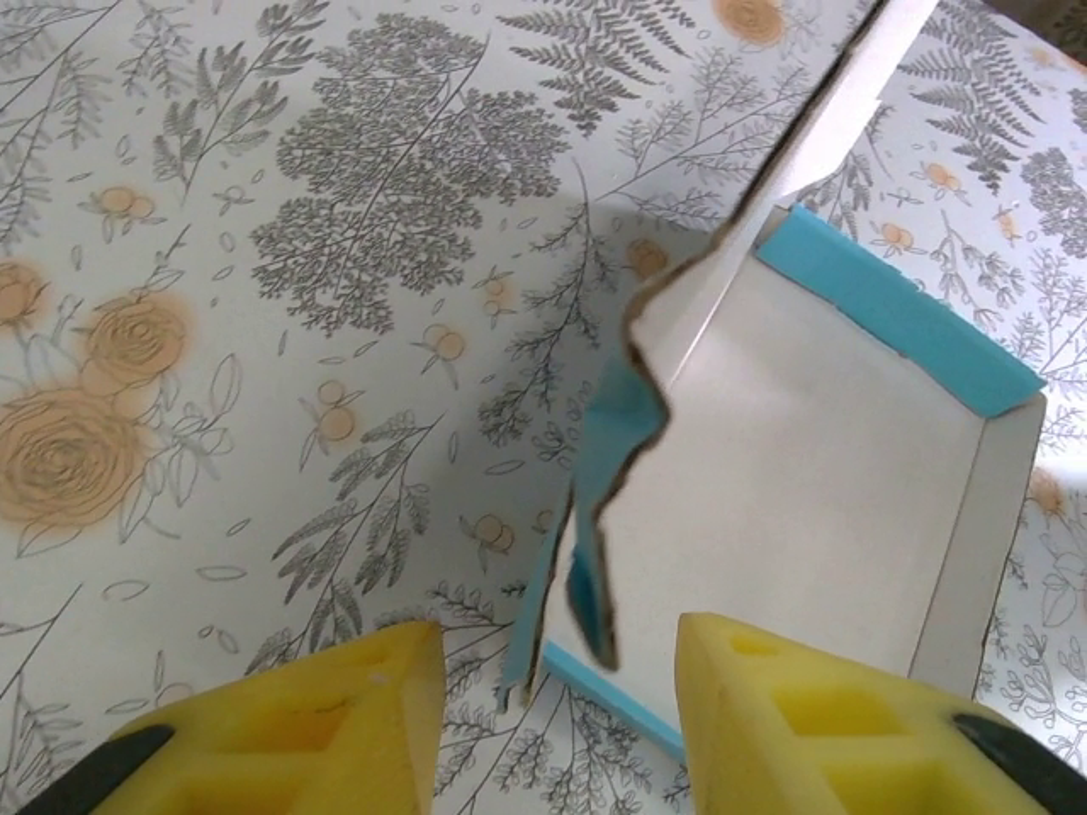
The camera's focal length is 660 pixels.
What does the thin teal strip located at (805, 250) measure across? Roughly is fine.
3 cm

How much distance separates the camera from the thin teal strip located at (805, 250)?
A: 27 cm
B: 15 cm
A

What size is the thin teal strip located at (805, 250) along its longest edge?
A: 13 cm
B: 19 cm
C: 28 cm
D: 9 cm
A

